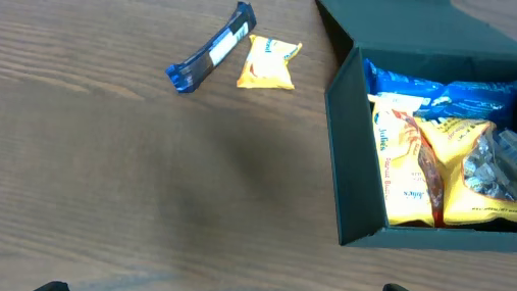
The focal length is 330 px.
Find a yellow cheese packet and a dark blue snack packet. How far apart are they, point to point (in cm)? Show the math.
Yellow cheese packet: at (265, 75), depth ≈ 36.5 cm
Dark blue snack packet: at (186, 73), depth ≈ 35.4 cm
Difference in the image plane ≈ 8.6 cm
Depth difference = 36.5 − 35.4 = 1.1 cm
Total distance = √(difference in the image plane² + depth difference²) = √(8.6² + 1.1²) = 8.7 cm
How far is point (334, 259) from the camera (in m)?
0.32
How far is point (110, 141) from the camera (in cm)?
34.7
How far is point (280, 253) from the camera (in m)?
0.32
